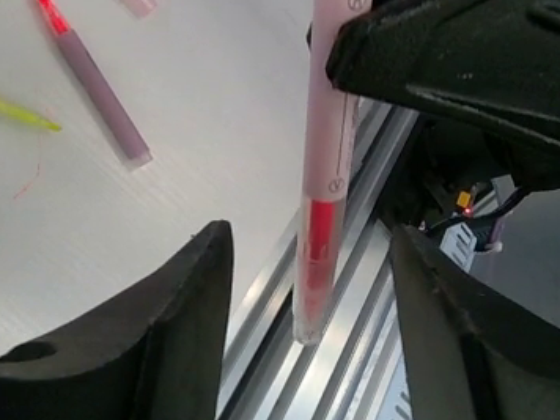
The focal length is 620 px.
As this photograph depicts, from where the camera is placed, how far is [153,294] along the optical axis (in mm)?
102

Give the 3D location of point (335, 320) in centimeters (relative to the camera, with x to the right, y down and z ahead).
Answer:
(3.8, 7.4, 41.9)

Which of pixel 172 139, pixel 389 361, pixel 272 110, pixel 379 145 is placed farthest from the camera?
pixel 379 145

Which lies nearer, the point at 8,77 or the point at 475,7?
the point at 475,7

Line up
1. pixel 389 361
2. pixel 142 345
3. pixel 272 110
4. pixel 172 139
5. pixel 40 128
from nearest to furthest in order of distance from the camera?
1. pixel 142 345
2. pixel 40 128
3. pixel 172 139
4. pixel 272 110
5. pixel 389 361

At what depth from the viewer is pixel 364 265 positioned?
0.446 metres

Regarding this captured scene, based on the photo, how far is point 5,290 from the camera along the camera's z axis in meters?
0.290

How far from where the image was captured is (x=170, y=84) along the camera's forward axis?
36.7cm

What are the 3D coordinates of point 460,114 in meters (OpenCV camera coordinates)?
(0.034, -0.018, 0.112)

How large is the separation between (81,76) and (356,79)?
260 millimetres

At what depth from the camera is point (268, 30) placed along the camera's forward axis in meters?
0.426

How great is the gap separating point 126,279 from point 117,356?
10.32 inches

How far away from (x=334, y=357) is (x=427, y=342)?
316mm

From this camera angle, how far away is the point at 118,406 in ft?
0.212

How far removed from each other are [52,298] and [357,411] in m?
0.216

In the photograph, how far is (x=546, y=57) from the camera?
0.107m

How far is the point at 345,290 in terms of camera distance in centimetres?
43.0

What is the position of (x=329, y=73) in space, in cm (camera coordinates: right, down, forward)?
(0.8, -2.3, 10.2)

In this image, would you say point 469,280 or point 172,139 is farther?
point 172,139

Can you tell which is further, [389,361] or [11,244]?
[389,361]

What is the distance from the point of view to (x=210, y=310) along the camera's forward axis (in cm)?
11.6

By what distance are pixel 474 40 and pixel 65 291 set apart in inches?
10.11

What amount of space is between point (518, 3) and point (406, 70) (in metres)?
0.022
